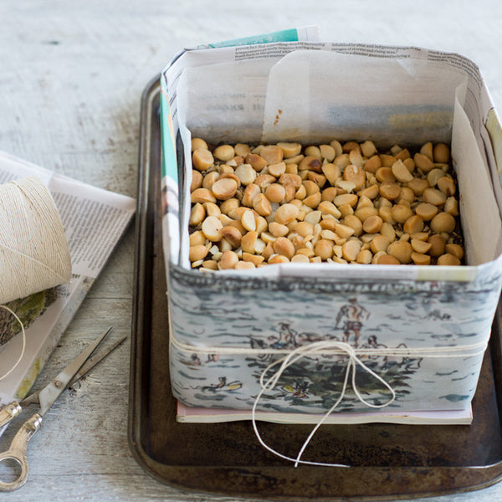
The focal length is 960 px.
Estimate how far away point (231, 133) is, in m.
0.751
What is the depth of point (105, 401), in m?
0.665
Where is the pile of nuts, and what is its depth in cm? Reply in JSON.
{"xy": [322, 206], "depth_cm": 70.8}
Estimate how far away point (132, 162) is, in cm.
81.7
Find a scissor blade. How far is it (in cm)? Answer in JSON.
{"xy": [80, 371], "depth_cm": 67.4}
